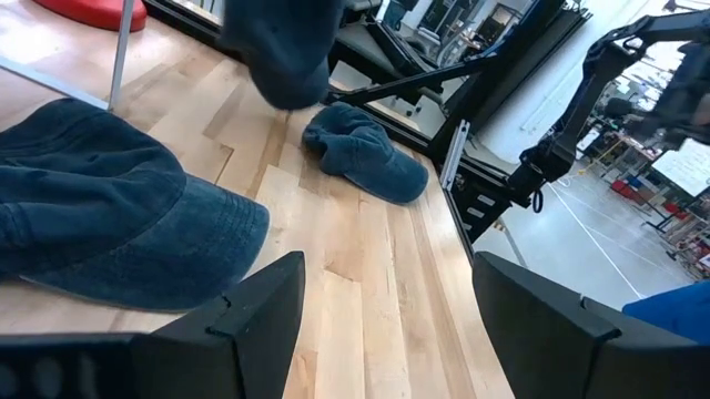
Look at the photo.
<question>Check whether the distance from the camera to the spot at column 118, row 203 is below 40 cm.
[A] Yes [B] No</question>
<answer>[A]</answer>
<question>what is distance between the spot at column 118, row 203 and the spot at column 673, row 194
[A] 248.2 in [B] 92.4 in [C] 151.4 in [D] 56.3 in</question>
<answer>[A]</answer>
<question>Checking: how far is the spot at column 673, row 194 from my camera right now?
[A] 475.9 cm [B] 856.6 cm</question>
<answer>[A]</answer>
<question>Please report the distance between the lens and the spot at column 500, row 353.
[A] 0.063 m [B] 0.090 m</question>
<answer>[B]</answer>
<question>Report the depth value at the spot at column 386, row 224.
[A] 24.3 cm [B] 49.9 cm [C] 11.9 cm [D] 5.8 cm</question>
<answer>[B]</answer>
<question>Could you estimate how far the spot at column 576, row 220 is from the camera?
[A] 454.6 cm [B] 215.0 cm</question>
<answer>[A]</answer>
